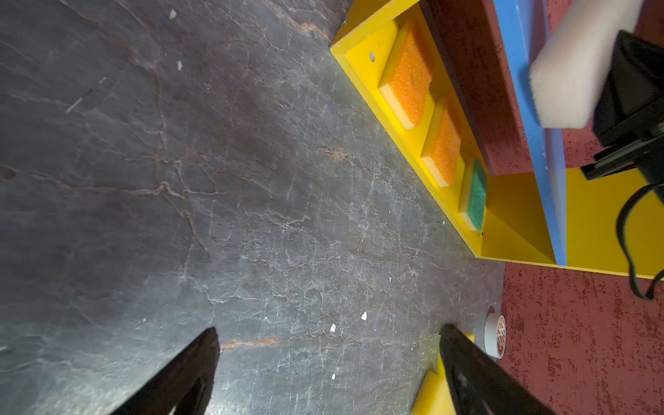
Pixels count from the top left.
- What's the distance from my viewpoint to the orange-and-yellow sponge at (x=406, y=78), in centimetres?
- 27.4 cm.
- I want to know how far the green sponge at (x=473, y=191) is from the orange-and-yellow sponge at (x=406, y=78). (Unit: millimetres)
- Roughly 261 mm in a straight line.
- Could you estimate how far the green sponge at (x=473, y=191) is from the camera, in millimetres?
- 430 mm.
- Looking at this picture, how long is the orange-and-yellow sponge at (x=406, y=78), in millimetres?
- It's 121 mm long.
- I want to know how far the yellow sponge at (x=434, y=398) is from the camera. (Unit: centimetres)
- Somewhere near 32.5 cm.
